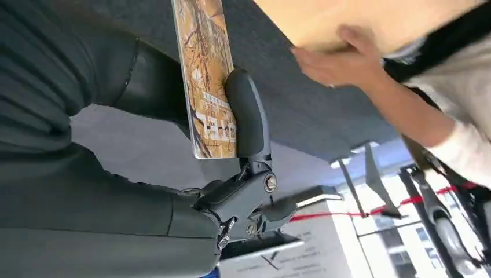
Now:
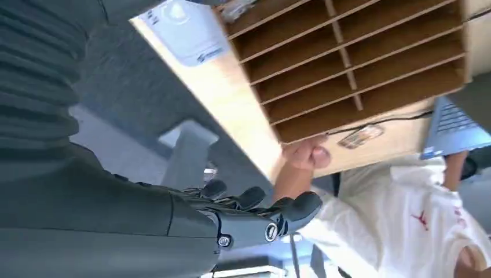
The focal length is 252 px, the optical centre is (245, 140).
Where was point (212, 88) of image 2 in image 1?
out of view
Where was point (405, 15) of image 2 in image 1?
out of view
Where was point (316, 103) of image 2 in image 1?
out of view
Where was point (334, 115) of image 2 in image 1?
out of view
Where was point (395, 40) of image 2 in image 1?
out of view
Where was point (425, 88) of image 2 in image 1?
out of view
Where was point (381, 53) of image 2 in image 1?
out of view
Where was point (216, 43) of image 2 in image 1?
out of view
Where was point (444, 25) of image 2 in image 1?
out of view
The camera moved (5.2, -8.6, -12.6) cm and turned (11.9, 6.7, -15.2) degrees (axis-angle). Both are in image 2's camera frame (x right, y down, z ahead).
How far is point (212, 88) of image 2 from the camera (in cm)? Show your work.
In image 1: out of view, so can't triangulate
Depth by eye ≈ 41.1 cm
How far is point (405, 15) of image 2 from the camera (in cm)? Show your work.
In image 1: out of view, so can't triangulate
Depth by eye ≈ 22.3 cm
